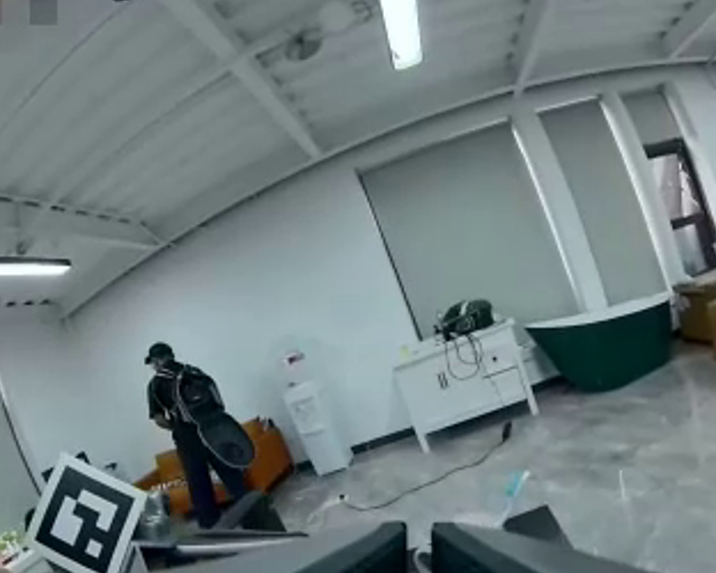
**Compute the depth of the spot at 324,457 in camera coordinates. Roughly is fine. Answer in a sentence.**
Its depth is about 2.8 metres.

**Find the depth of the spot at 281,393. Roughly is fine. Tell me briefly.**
Depth: 3.2 metres.

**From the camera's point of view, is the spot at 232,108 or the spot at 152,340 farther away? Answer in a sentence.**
I think the spot at 152,340.

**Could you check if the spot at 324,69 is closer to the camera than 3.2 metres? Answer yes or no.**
Yes

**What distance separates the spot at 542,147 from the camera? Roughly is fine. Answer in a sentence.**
The spot at 542,147 sits about 2.9 metres away.

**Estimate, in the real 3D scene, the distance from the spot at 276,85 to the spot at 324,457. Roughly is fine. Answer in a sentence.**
It comes to 2.9 metres.

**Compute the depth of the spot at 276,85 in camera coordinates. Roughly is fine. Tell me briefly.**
Close to 2.3 metres.

